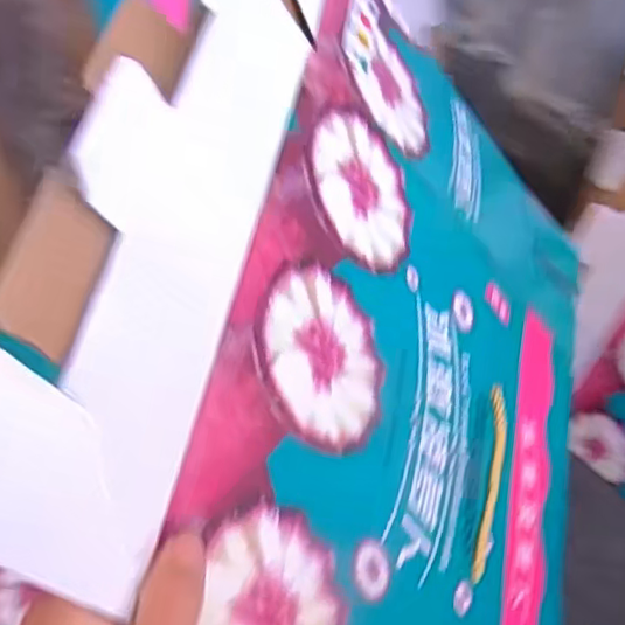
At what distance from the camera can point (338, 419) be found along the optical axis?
1.233 feet

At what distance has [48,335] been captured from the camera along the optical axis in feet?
0.839

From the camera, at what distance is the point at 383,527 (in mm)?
380

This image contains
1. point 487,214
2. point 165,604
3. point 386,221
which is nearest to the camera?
point 165,604

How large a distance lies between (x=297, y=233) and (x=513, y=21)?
83.5cm

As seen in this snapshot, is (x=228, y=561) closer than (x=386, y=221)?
Yes

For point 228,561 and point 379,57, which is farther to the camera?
point 379,57

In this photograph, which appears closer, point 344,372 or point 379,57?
point 344,372

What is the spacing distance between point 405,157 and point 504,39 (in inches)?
27.88

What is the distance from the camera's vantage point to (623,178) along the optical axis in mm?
895

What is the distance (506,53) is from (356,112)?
0.746m

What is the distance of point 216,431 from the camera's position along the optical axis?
310 mm

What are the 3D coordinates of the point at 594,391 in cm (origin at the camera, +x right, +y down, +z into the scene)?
(34.0, 9.8, 89.6)

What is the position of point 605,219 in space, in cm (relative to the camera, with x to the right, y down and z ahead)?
(33.8, -10.4, 87.7)

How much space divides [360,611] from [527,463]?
8.91 inches

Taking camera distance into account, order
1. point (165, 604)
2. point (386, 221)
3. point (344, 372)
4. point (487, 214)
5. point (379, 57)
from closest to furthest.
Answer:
point (165, 604), point (344, 372), point (386, 221), point (379, 57), point (487, 214)

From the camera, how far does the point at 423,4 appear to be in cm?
114.2

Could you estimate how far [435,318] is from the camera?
0.479m

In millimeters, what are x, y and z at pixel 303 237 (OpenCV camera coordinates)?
(-4, -37, 392)

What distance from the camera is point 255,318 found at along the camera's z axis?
0.348 meters

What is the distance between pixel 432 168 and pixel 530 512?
0.247 meters

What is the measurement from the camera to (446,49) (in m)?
1.220

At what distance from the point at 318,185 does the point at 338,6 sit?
0.465 feet
